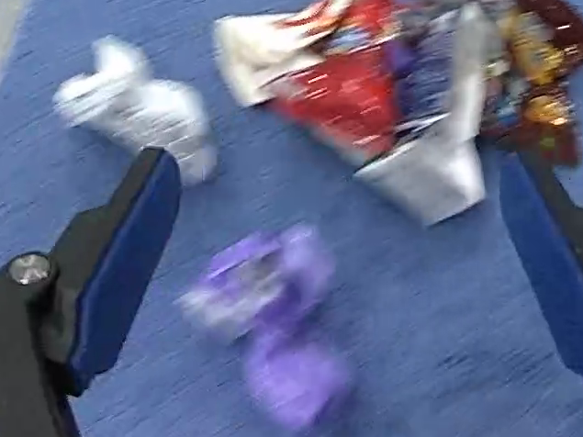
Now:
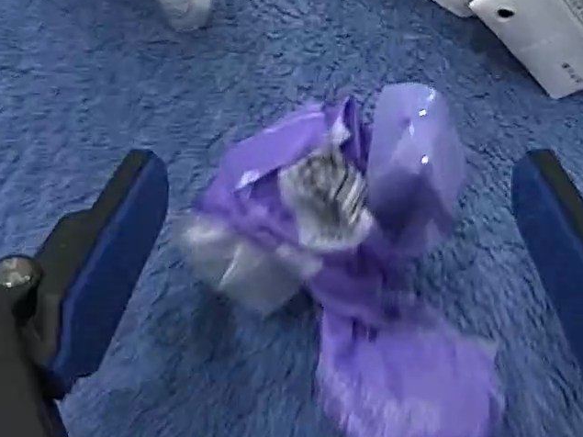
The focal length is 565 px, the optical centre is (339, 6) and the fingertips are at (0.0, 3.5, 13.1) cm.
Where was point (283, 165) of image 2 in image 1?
[238, 270]
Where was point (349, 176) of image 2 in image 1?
[269, 277]
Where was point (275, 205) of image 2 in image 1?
[234, 283]
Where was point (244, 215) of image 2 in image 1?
[217, 288]
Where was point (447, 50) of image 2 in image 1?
[356, 195]
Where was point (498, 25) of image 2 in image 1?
[374, 186]
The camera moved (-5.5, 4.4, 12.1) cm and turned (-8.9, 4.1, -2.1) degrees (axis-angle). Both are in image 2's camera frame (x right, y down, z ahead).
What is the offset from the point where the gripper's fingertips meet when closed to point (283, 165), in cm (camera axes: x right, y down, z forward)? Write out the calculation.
In image 1: (238, 270)
Lens distortion: too large to triangulate
Estimated depth ≈ 11.8 cm
Right of the camera = (x − centre x) × depth ÷ focal length = (283 − 339) × 11.8 ÷ 565 = -1.2 cm
Down from the camera = (y − centre y) × depth ÷ focal length = (165 − 6) × 11.8 ÷ 565 = 3.3 cm
Offset = (right, down, depth) − fingertips = (-1.2, 3.3, 11.8) − (0.0, 3.5, 13.1) = (-1.2, -0.2, -1.3) cm
If I closed now, would that point be between the fingertips? yes
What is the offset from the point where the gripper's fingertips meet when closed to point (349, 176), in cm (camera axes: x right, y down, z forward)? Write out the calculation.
In image 1: (269, 277)
Lens distortion: too large to triangulate
Estimated depth ≈ 11.5 cm
Right of the camera = (x − centre x) × depth ÷ focal length = (349 − 339) × 11.5 ÷ 565 = 0.2 cm
Down from the camera = (y − centre y) × depth ÷ focal length = (176 − 6) × 11.5 ÷ 565 = 3.5 cm
Offset = (right, down, depth) − fingertips = (0.2, 3.5, 11.5) − (0.0, 3.5, 13.1) = (0.2, 0.0, -1.6) cm
If I closed now, would that point be between the fingertips? yes
